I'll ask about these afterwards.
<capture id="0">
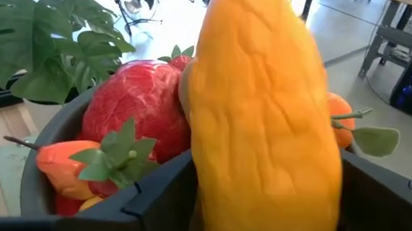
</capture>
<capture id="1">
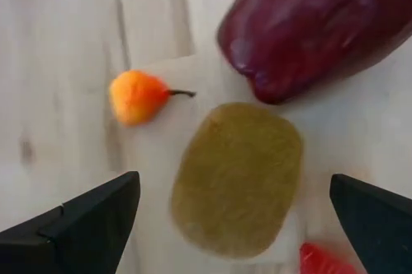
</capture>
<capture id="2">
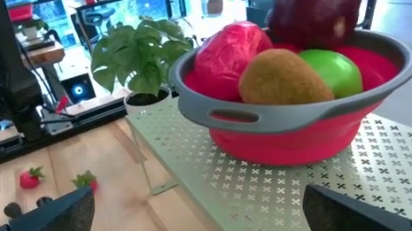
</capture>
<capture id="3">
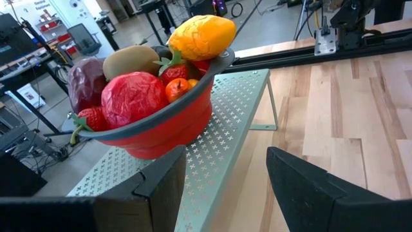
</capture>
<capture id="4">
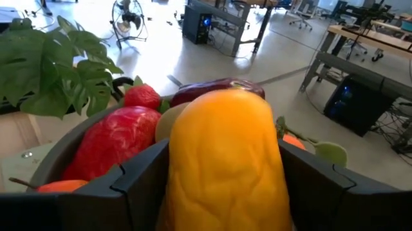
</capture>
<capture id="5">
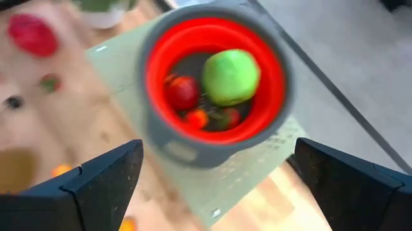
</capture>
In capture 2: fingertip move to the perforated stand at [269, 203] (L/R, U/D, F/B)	6.0 cm to the right, then 6.1 cm down, then 10.1 cm forward
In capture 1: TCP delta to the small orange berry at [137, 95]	5.0 cm to the left, then 2.7 cm up, then 4.6 cm forward
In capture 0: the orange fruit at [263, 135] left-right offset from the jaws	0.5 cm to the left
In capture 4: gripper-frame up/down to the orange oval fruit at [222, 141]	1.9 cm up
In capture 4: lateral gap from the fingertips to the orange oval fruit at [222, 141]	0.4 cm to the left
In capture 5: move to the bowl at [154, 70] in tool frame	7.6 cm to the left, then 1.2 cm up, then 18.1 cm forward
